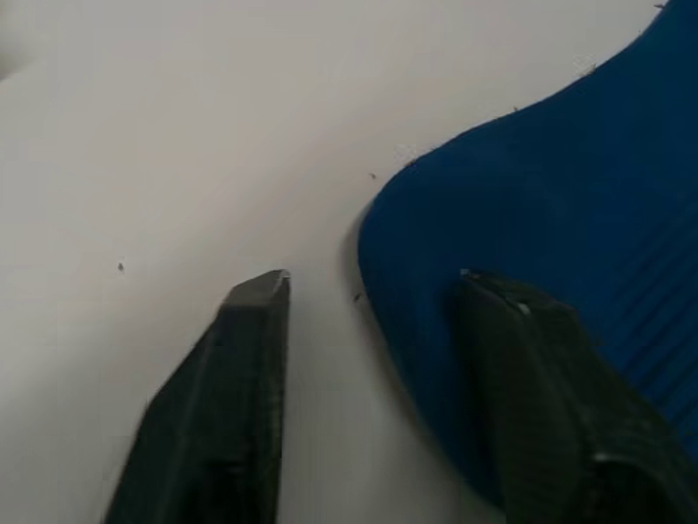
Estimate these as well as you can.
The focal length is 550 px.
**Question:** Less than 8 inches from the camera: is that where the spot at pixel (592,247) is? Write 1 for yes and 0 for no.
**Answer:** 1

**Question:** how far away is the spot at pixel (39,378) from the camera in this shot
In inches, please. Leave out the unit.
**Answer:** 3.6

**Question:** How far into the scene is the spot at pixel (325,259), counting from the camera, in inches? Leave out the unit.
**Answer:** 4.2

